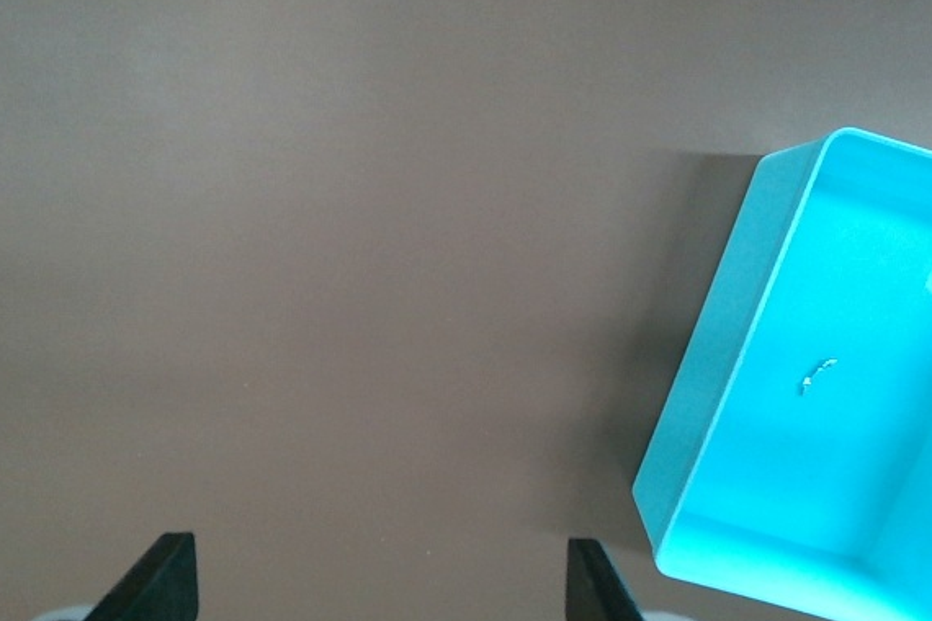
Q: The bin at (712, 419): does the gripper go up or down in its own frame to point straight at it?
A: down
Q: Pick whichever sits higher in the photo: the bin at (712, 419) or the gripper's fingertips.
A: The bin at (712, 419)
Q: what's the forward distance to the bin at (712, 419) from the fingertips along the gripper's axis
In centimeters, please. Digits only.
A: 26.9
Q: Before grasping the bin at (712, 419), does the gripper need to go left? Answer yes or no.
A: No
